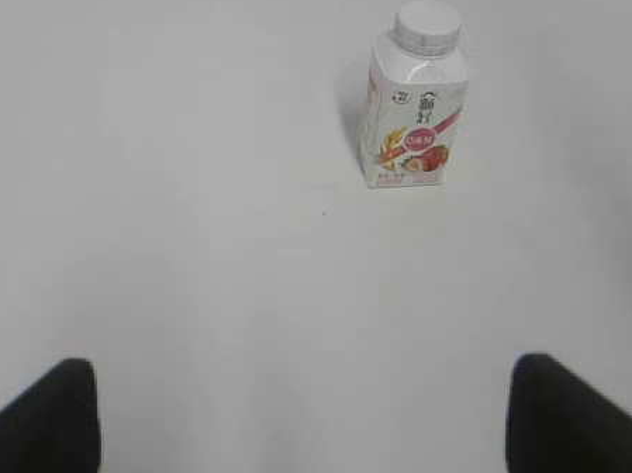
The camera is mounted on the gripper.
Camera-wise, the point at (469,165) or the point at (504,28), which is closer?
the point at (469,165)
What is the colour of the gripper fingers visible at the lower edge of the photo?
Black
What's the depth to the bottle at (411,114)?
426 millimetres
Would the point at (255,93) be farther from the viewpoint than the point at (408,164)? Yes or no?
yes
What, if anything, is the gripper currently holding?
Nothing
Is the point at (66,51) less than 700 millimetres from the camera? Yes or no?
yes
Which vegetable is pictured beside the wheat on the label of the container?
No vegetable; it shows strawberries
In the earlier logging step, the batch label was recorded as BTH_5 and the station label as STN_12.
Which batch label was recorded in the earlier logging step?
The recorded batch label was BTH_5.
